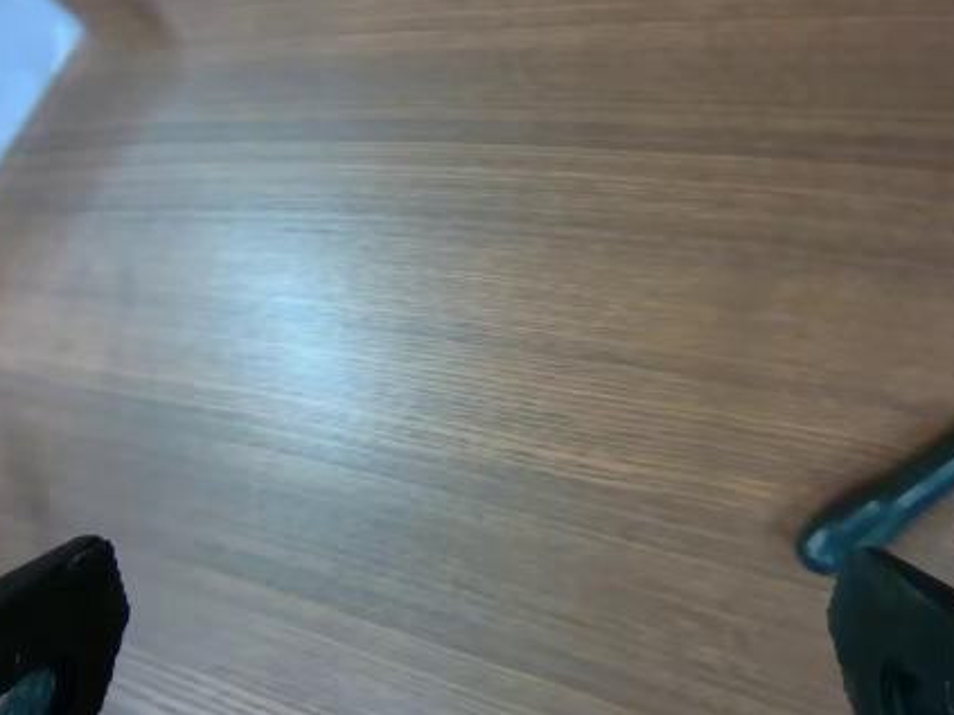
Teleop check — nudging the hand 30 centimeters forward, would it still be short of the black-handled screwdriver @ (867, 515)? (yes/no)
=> no
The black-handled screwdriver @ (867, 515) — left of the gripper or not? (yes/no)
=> no
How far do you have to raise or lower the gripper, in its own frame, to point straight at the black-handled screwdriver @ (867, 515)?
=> 10.5 centimeters down
